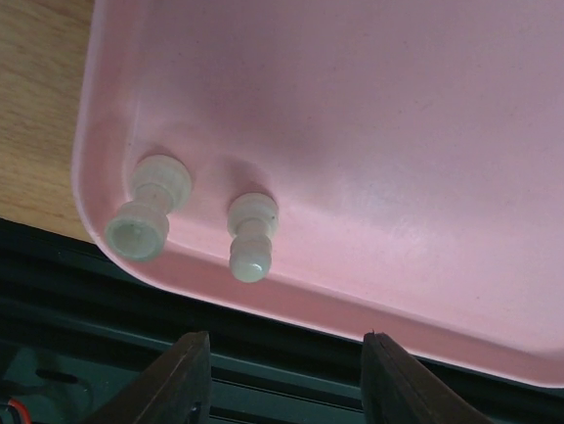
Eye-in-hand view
Input: Which has the larger distance to the camera, the point at (67, 71) or the point at (536, 346)?
Output: The point at (536, 346)
Input: Estimate how far from the lens the point at (518, 360) is. (Unit: millimetres)
Output: Roughly 159 mm
Input: Where along the depth axis is the point at (162, 265), counting from the camera? (Unit: millimetres)
Output: Roughly 123 mm
Input: Distance of the point at (415, 243) from the lens? (Unit: millimetres)
Output: Roughly 131 mm
Input: i need the depth for the point at (550, 255)
(Unit: millimetres)
Output: Roughly 136 mm
Input: The point at (43, 280) is how far from the camera? (Unit: millimetres)
Output: Roughly 139 mm
